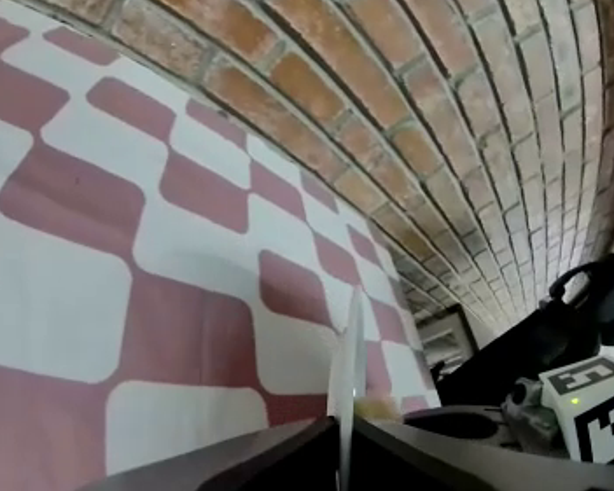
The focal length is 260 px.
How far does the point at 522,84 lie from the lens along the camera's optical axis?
0.311 m

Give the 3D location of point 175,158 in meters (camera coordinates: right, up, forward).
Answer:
(-0.115, 0.079, 0.224)

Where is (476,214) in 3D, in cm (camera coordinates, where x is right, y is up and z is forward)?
(37.8, 8.1, 53.1)

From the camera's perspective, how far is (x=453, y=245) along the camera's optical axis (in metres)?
0.612

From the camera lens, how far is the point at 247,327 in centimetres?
17.9

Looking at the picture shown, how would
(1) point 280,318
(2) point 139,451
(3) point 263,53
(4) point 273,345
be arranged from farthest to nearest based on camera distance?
(3) point 263,53 > (1) point 280,318 > (4) point 273,345 > (2) point 139,451

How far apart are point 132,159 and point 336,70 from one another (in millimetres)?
253

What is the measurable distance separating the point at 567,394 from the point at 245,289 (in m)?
0.242

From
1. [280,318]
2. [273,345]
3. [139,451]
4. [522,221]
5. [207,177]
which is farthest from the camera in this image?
[522,221]

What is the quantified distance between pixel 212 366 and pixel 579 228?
3.469 ft

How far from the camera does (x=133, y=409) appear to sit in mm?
101

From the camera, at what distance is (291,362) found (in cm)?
18.7

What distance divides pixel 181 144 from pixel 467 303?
1053 mm

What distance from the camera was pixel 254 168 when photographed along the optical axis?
31.2 cm

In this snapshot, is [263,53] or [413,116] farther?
[413,116]

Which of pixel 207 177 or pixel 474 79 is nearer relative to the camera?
pixel 207 177

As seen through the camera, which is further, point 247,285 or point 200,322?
point 247,285

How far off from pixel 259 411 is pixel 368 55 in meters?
0.384

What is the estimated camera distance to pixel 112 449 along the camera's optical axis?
3.29 inches

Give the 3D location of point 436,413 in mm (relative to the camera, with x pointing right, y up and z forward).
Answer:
(108, -140, 179)

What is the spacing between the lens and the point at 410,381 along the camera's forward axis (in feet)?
0.964

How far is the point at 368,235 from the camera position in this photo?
0.474m

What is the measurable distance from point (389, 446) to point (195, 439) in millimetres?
101
